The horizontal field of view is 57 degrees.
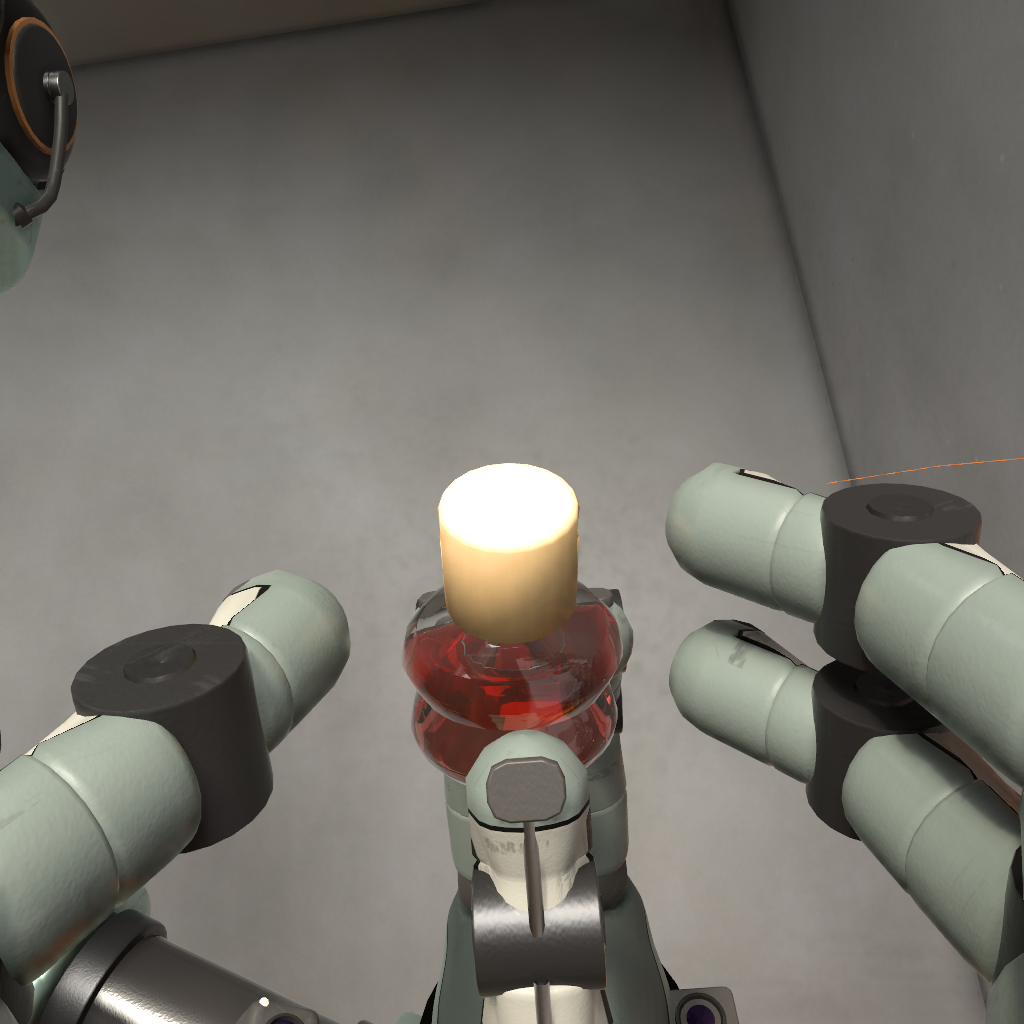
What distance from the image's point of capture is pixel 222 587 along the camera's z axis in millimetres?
1595

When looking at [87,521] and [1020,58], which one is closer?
[1020,58]

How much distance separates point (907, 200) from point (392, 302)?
883 mm

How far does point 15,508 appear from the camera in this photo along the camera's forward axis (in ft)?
5.416

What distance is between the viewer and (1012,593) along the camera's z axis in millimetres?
83

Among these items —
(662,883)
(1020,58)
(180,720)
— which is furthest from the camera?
(662,883)

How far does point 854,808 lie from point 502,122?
6.172ft

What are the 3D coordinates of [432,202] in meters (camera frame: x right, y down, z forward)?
(-0.149, -0.580, 1.776)

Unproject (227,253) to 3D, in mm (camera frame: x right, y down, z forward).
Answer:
(-531, -482, 1767)

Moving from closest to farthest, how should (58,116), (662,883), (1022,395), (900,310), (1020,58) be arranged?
(58,116)
(1020,58)
(1022,395)
(900,310)
(662,883)

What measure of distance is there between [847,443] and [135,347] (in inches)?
49.87

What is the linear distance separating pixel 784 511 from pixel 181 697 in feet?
0.225

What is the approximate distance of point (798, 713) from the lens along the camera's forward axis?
11.3cm

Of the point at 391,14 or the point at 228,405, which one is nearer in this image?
the point at 228,405

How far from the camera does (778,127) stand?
1.680m

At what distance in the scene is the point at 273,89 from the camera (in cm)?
186.1

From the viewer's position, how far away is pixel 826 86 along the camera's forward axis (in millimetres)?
1436

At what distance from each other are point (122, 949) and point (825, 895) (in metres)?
1.333

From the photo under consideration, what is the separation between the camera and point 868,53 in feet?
4.183

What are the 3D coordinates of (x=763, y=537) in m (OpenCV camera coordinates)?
(0.029, 0.003, 0.108)

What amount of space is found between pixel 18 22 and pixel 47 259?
150.5cm

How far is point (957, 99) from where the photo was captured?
3.501ft

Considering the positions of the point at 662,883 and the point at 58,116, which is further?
the point at 662,883
